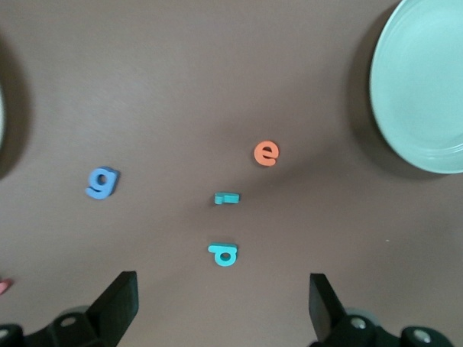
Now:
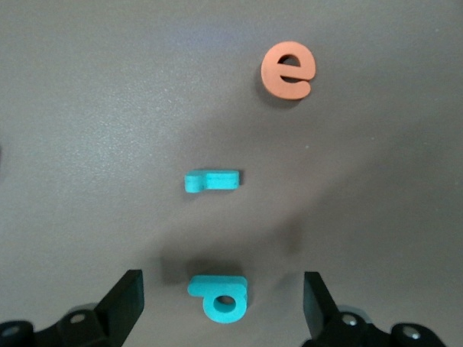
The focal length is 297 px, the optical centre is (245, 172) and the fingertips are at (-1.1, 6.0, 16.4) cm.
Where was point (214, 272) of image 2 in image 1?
[221, 241]
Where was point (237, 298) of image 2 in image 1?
[231, 254]
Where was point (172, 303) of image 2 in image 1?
[198, 255]
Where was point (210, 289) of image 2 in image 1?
[219, 249]
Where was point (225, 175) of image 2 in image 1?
[232, 196]
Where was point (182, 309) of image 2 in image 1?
[203, 258]
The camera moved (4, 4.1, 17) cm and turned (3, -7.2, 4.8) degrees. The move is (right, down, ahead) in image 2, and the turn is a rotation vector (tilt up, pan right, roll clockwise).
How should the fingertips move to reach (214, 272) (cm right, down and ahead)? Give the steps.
Match in image 1: (221, 241)
Lens distortion: small
Corrected for the turn = (221, 241) rotated by (-3, 7.2, -4.8) degrees = (265, 258)
Disparity in x = 265 − 214 = 51 px
Pixels from centre = 265 − 245 = 20 px
Depth = (focal length × move right − pixels from centre × move ahead) ÷ disparity = (297 × 4 − 20 × 17) ÷ 51 = (1188 − 340) ÷ 51 = 848 ÷ 51 = 16.6 cm
Right of the camera = (x − centre x) × depth ÷ focal length = (214 − 245) × 16.6 ÷ 297 = -1.7 cm
Down from the camera = (y − centre y) × depth ÷ focal length = (272 − 172) × 16.6 ÷ 297 = 5.6 cm
Offset = (right, down, depth) − fingertips = (-1.7, 5.6, 16.6) − (-1.1, 6.0, 16.4) = (-0.6, -0.4, 0.2) cm
Would the fingertips close on that exact spot? yes
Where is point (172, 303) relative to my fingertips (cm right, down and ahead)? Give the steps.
Match in image 1: (198, 255)
Lens distortion: small
Corrected for the turn = (198, 255) rotated by (-3, 7.2, -4.8) degrees = (243, 273)
Disparity in x = 243 − 172 = 71 px
Pixels from centre = 243 − 245 = -2 px
Depth = (focal length × move right − pixels from centre × move ahead) ÷ disparity = (297 × 4 − (-2) × 17) ÷ 71 = (1188 − (-34)) ÷ 71 = 1222 ÷ 71 = 17.2 cm
Right of the camera = (x − centre x) × depth ÷ focal length = (172 − 245) × 17.2 ÷ 297 = -4.2 cm
Down from the camera = (y − centre y) × depth ÷ focal length = (303 − 172) × 17.2 ÷ 297 = 7.6 cm
Offset = (right, down, depth) − fingertips = (-4.2, 7.6, 17.2) − (-1.1, 6.0, 16.4) = (-3.1, 1.6, 0.8) cm
Would the fingertips close on that exact spot? maybe
